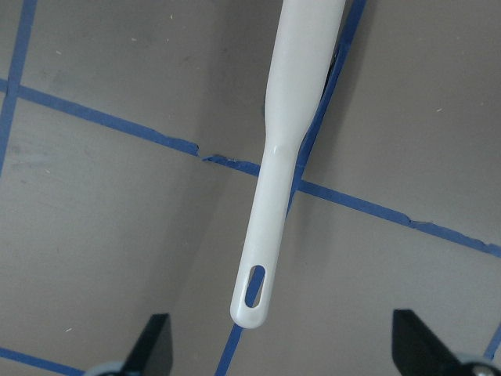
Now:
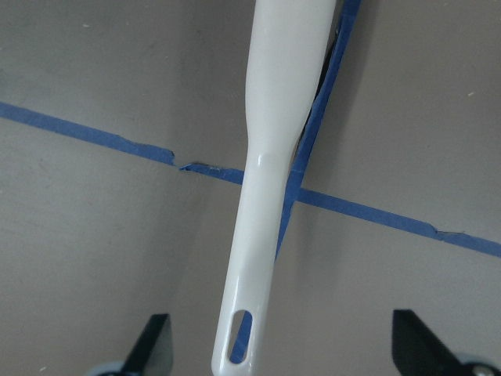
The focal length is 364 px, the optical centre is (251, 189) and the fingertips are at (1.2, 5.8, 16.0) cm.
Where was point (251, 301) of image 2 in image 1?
[265, 259]
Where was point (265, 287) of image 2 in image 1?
[276, 249]
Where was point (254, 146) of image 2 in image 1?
[270, 138]
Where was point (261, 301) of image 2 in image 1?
[273, 260]
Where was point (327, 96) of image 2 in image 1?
[326, 104]
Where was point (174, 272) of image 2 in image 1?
[192, 246]
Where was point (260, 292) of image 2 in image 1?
[272, 253]
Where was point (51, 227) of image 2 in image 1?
[89, 204]
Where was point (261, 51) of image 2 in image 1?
[281, 58]
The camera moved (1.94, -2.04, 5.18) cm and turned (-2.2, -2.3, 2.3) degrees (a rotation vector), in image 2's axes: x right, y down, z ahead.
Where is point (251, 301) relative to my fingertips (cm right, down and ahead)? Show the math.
Match in image 1: (265, 259)
Lens distortion: small
Corrected for the turn = (265, 259) rotated by (2.2, 2.3, -2.3) degrees = (282, 244)
Parallax in y = 244 - 301 = -57 px
Pixels from centre = 244 - 189 = 55 px
Depth = (focal length * move down - pixels from centre * move ahead) / parallax = (364 * (-2.04) - 55 * 5.18) / (-57) = (-742.56 - 284.9) / (-57) = -1027.46 / (-57) = 18.0 cm
Right of the camera = (x - centre x) * depth / focal length = (251 - 251) * 18.0 / 364 = 0.0 cm
Down from the camera = (y - centre y) * depth / focal length = (301 - 189) * 18.0 / 364 = 5.5 cm
From the fingertips = (right, down, depth) - fingertips = (0.0, 5.5, 18.0) - (1.2, 5.8, 16.0) = (-1.2, -0.3, 2.0) cm
Between the fingers? no
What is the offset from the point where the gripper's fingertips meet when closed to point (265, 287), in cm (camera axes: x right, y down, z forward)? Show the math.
Match in image 1: (276, 249)
Lens distortion: small
Corrected for the turn = (276, 249) rotated by (2.2, 2.3, -2.3) degrees = (293, 234)
Parallax in y = 234 - 287 = -53 px
Pixels from centre = 234 - 189 = 45 px
Depth = (focal length * move down - pixels from centre * move ahead) / parallax = (364 * (-2.04) - 45 * 5.18) / (-53) = (-742.56 - 233.1) / (-53) = -975.66 / (-53) = 18.4 cm
Right of the camera = (x - centre x) * depth / focal length = (265 - 251) * 18.4 / 364 = 0.7 cm
Down from the camera = (y - centre y) * depth / focal length = (287 - 189) * 18.4 / 364 = 5.0 cm
From the fingertips = (right, down, depth) - fingertips = (0.7, 5.0, 18.4) - (1.2, 5.8, 16.0) = (-0.5, -0.8, 2.4) cm
Between the fingers? no
